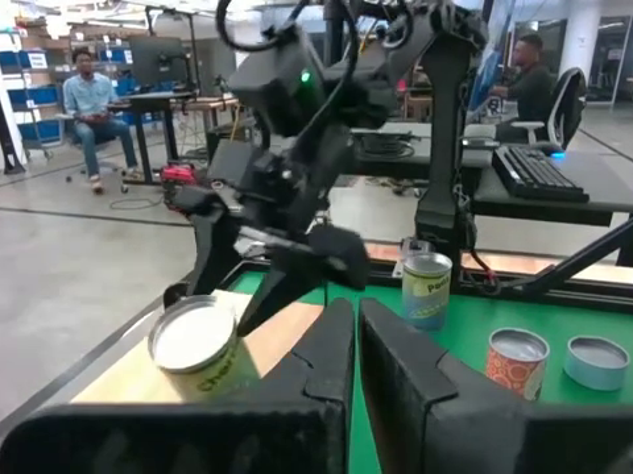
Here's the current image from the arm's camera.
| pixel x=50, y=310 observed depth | 235.8 centimeters. |
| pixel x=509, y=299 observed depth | 68.1 centimeters. |
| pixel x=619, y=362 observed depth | 49.2 centimeters. |
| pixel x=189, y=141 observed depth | 502.2 centimeters. |
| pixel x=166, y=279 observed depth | 266.4 centimeters. |
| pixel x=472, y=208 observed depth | 104.5 centimeters. |
